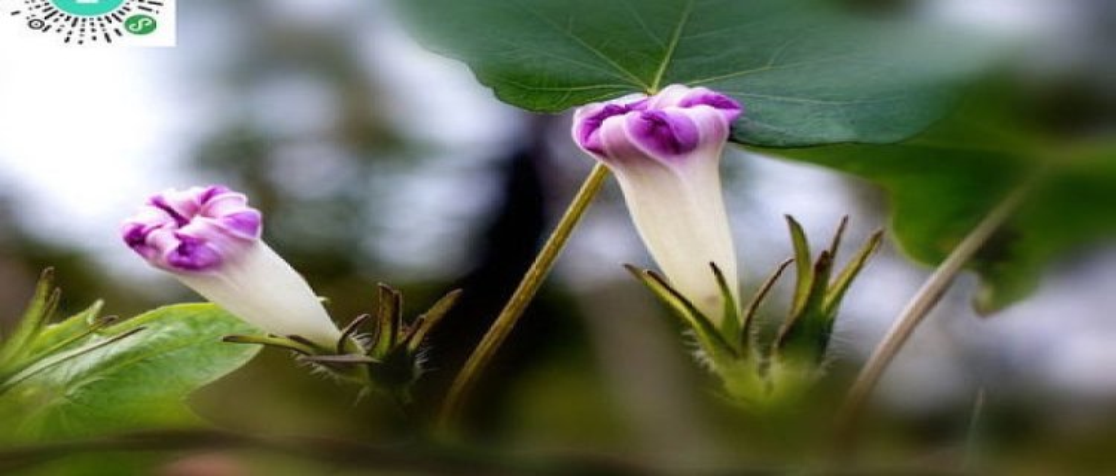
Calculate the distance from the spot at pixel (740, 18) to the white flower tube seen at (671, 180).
3.4 centimetres
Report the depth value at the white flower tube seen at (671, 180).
31.7 centimetres
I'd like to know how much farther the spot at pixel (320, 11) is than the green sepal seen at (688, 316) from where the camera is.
10.4 centimetres
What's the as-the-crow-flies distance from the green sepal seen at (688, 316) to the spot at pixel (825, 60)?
5.7 centimetres
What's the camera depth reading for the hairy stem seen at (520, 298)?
31.9 centimetres
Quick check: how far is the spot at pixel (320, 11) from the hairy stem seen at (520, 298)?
11.8 centimetres
